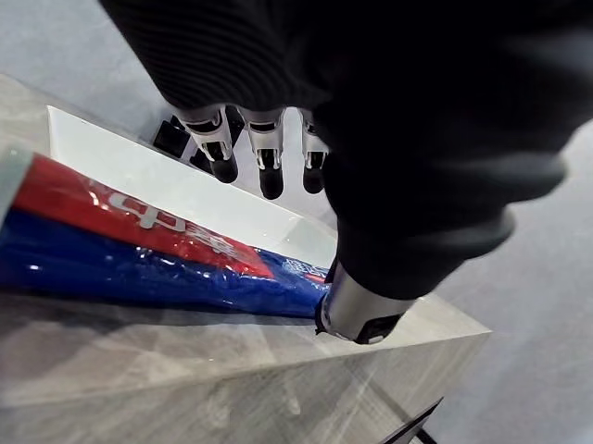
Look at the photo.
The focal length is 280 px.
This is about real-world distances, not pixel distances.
how far away is point column 89, row 378 from point column 91, row 212
Round it.
0.04 meters
From this vantage point, how far off is point column 270, row 392? Round it.
0.10 meters
Please tell me the depth of the tube near column 140, row 260 as seen from the camera. Round it.
0.08 meters
Which of these is closer to the viewer: point column 473, row 139 or point column 91, row 212?
Point column 473, row 139
How far into the scene is point column 448, row 241, counting from the camera? Round it.
0.06 meters
